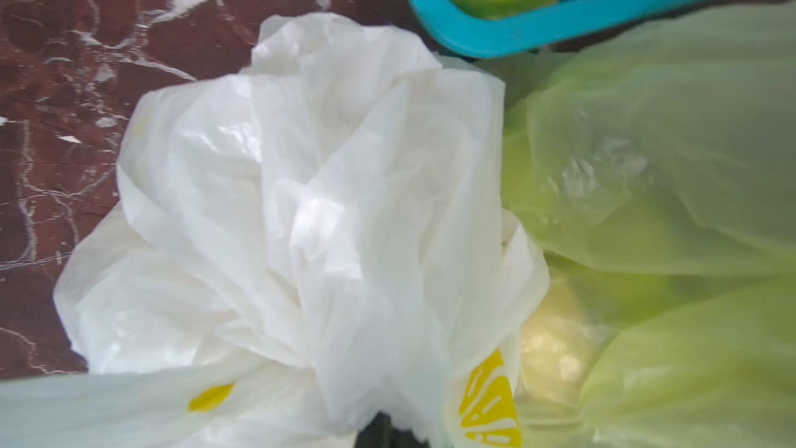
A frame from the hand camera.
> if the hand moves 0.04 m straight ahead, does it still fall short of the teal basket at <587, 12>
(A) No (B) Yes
(B) Yes
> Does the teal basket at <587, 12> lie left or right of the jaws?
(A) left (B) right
(B) right
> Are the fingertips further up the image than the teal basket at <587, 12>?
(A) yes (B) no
(B) no
